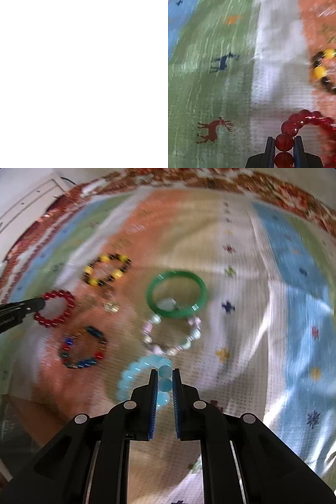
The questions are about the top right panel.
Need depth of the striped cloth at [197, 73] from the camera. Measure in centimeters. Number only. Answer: 19.4
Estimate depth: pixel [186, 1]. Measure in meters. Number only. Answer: 0.300
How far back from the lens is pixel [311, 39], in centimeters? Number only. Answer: 20.9
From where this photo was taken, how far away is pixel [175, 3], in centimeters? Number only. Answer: 30.5
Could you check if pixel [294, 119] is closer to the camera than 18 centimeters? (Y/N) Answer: Y
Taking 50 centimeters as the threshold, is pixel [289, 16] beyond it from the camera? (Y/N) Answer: N
